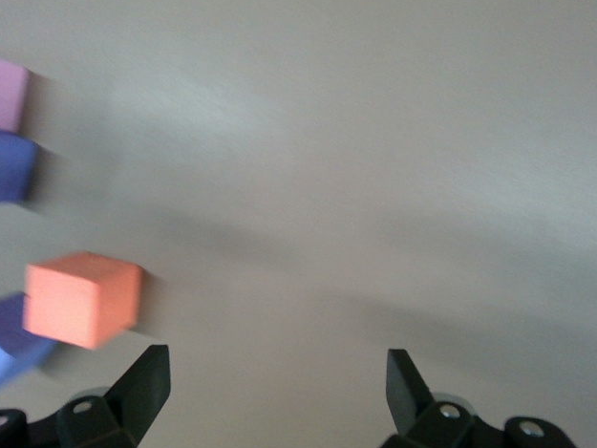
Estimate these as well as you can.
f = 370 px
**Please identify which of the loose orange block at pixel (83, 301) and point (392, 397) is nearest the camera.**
Point (392, 397).

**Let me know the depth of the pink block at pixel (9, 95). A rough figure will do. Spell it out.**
Thirty-four centimetres.

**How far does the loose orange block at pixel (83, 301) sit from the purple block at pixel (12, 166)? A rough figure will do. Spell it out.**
Fifteen centimetres.

